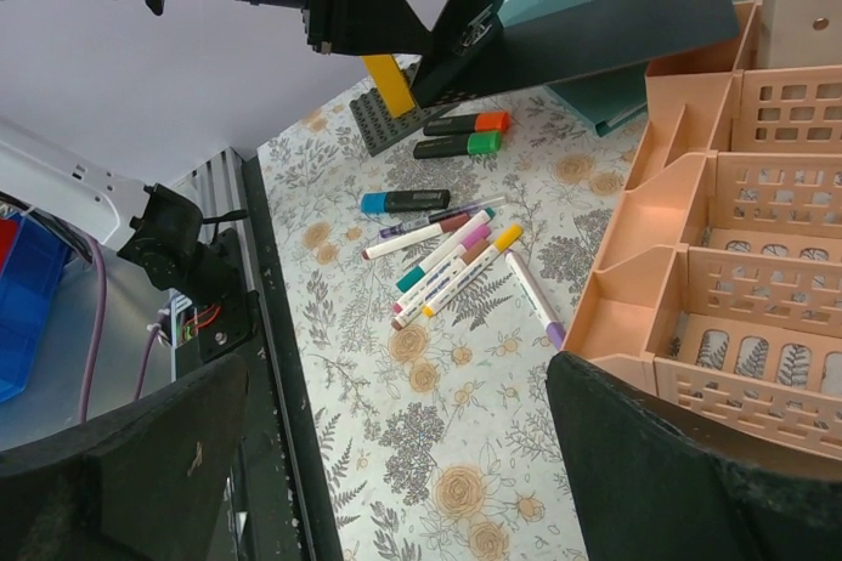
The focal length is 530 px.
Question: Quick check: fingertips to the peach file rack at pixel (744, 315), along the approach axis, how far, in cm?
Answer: 14.4 centimetres

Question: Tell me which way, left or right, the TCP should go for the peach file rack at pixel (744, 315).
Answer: Right

